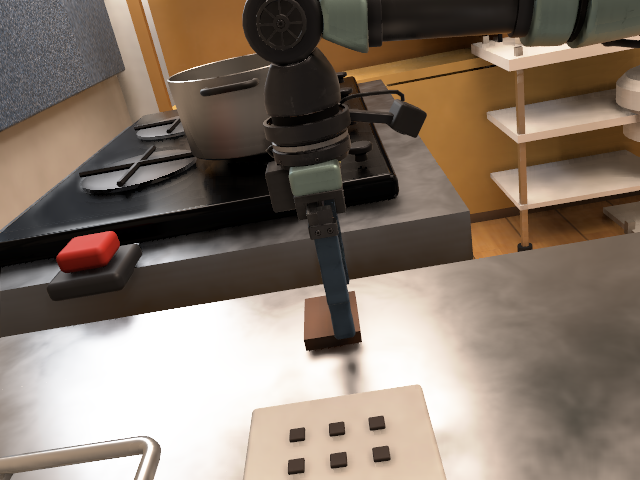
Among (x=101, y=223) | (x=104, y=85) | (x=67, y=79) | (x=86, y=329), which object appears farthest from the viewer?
(x=104, y=85)

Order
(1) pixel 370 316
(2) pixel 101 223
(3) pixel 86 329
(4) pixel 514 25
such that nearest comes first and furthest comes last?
(4) pixel 514 25
(1) pixel 370 316
(3) pixel 86 329
(2) pixel 101 223

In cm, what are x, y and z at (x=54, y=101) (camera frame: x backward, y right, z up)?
(-211.3, -98.7, 51.5)

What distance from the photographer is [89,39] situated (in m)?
2.525

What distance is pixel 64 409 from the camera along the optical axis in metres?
0.490

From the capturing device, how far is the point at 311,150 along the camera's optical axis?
436mm

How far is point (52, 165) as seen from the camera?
216.8 cm

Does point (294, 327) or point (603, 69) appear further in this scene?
point (603, 69)

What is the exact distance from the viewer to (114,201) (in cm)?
82.7

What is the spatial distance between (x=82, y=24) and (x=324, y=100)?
2.448 meters

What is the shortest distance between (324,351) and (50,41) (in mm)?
2134

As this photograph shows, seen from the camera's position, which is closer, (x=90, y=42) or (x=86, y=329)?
(x=86, y=329)

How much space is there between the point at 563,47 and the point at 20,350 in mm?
2030

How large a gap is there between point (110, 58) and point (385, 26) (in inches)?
104.60

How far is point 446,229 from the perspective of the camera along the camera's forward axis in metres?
0.669

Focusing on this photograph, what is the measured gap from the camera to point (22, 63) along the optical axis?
193.6 cm

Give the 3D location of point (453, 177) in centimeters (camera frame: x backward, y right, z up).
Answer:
(-266.1, 62.5, 29.3)

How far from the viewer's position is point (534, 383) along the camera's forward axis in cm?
41.6

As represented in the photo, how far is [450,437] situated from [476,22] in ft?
0.942

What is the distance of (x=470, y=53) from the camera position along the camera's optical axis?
8.427 ft

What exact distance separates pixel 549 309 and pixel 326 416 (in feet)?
0.729

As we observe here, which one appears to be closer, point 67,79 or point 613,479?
point 613,479

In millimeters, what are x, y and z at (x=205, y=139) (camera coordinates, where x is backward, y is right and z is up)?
(-836, -169, 148)
